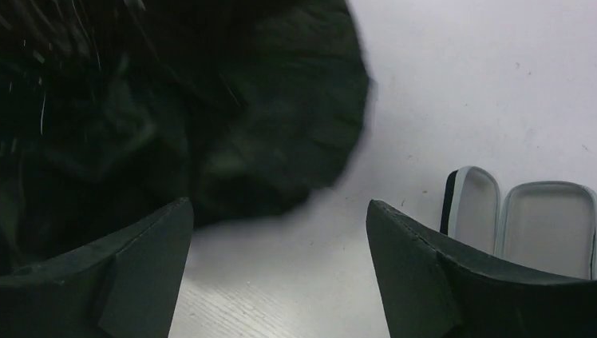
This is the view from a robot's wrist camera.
The spot at (119, 325) lies at roughly 0.082 m from the camera.
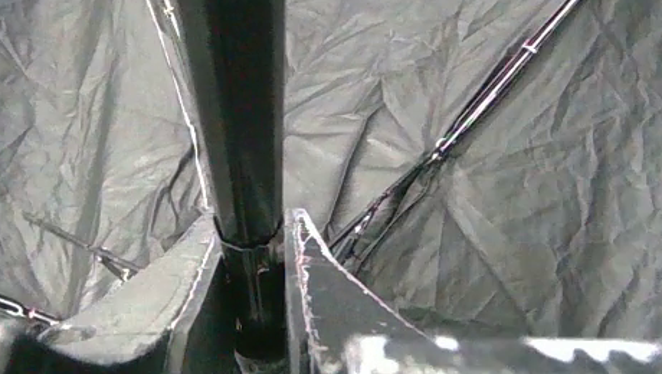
The spot at (190, 360) lies at roughly 0.077 m from the camera.
